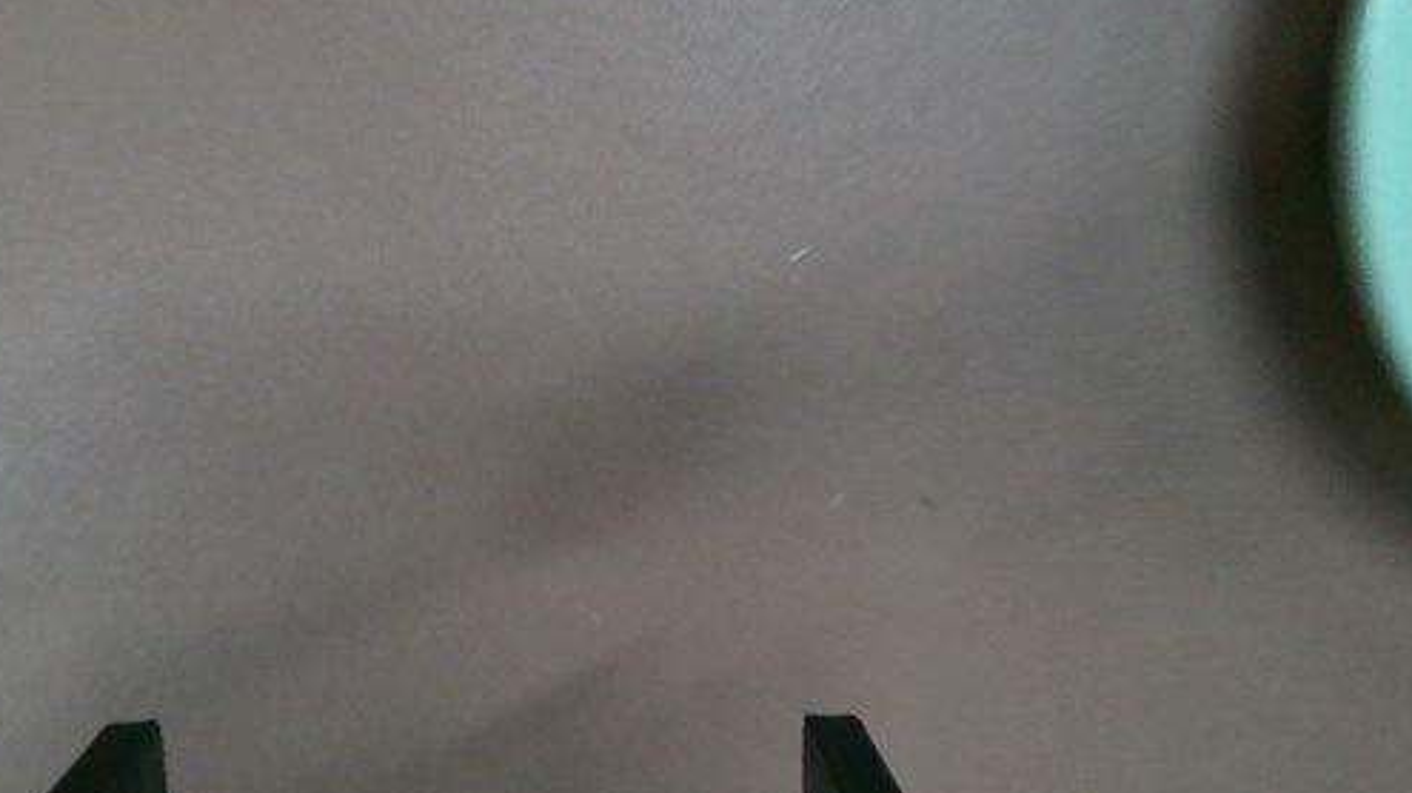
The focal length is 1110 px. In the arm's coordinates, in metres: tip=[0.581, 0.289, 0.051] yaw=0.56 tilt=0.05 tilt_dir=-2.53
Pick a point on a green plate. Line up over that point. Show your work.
Green plate: at (1402, 75)
Spot straight below the gripper: (513, 601)
Gap right in the picture: about 0.156 m
Gap up in the picture: about 0.100 m
Picture right, in the arm's axes = (cos(yaw), sin(yaw)) = (cos(0.56), sin(0.56)) = (0.847, 0.531)
Picture up, in the arm's axes = (-sin(yaw), cos(yaw)) = (-0.531, 0.847)
Move = gap right * picture right + gap up * picture up = 0.156 * (0.847, 0.531) + 0.100 * (-0.531, 0.847) = (0.079, 0.168) m
Target = tip + move = (0.581, 0.289) + (0.079, 0.168) = (0.660, 0.457) m
Length of the move = sqrt(0.079^2 + 0.168^2) = 0.186 m
Already lined up (within 0.02 m)? 0.186 >= 0.02, so no
